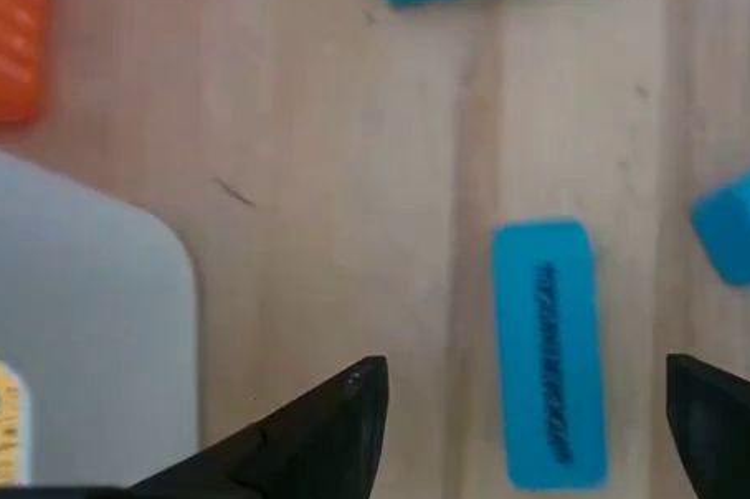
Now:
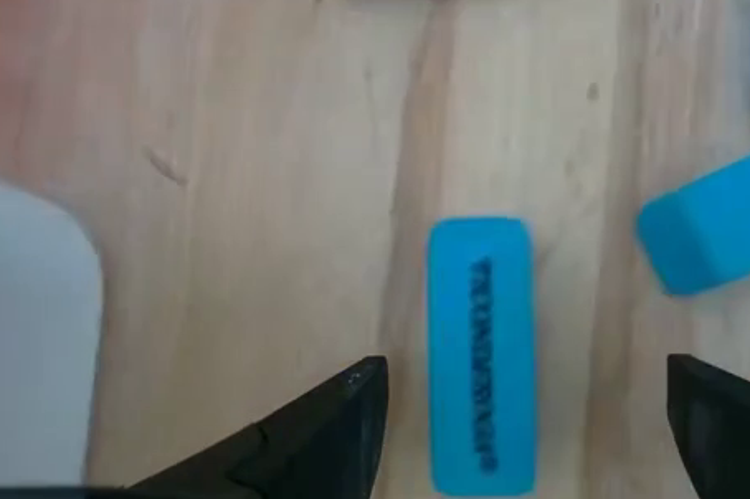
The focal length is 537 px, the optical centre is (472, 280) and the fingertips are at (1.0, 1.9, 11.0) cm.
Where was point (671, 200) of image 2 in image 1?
[725, 194]
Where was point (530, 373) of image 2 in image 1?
[597, 371]
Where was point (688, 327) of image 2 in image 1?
[748, 320]
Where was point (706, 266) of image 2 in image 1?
out of view
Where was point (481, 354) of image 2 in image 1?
[553, 355]
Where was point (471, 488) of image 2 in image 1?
[544, 481]
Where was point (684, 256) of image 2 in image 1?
[741, 249]
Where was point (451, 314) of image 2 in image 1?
[518, 315]
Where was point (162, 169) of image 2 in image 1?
[233, 192]
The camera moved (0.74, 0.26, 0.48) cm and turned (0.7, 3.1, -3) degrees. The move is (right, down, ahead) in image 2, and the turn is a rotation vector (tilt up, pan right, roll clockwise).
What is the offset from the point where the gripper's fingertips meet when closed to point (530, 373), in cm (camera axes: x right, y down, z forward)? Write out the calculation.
In image 1: (597, 371)
Lens distortion: small
With the camera's turn undone = (597, 371) rotated by (-0.7, -3.1, 3) degrees = (562, 382)
Shift in x = 562 - 530 = 32 px
Pixels from centre = 562 - 472 = 90 px
Depth = (focal length * move right - pixels from centre * move ahead) / shift = (537 * 0.74 - 90 * 0.48) / 32 = (397.38 - 43.2) / 32 = 354.18 / 32 = 11.1 cm
Right of the camera = (x - centre x) * depth / focal length = (530 - 472) * 11.1 / 537 = 1.2 cm
Down from the camera = (y - centre y) * depth / focal length = (373 - 280) * 11.1 / 537 = 1.9 cm
Offset = (right, down, depth) - fingertips = (1.2, 1.9, 11.1) - (1.0, 1.9, 11.0) = (0.2, 0.0, 0.1) cm
Would the fingertips close on that exact spot? yes
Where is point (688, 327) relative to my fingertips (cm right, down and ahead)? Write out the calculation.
In image 1: (748, 320)
Lens distortion: small, but the parallax is too slight for a reliable depth
Depth: about 11.6 cm
Right of the camera = (x - centre x) * depth / focal length = (688 - 472) * 11.6 / 537 = 4.7 cm
Down from the camera = (y - centre y) * depth / focal length = (327 - 280) * 11.6 / 537 = 1.0 cm
Offset = (right, down, depth) - fingertips = (4.7, 1.0, 11.6) - (1.0, 1.9, 11.0) = (3.7, -0.9, 0.6) cm
Would the fingertips close on that exact spot? maybe
